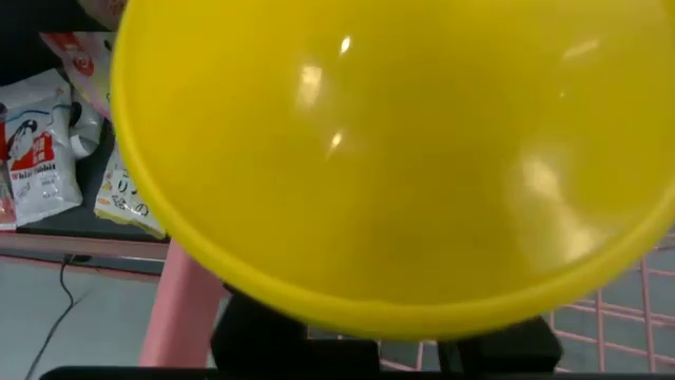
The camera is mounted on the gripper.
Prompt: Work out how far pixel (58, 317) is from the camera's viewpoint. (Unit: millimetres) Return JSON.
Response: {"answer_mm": 1032}

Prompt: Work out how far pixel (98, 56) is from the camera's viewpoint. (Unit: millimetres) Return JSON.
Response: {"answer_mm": 275}

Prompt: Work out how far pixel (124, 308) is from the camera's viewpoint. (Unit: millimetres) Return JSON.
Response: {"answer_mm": 997}

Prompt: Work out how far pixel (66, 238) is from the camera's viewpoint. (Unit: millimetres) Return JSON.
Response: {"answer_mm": 507}

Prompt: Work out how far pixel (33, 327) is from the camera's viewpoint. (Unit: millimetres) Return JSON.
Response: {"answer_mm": 1035}

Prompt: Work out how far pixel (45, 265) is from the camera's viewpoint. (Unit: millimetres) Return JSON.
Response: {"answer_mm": 1077}

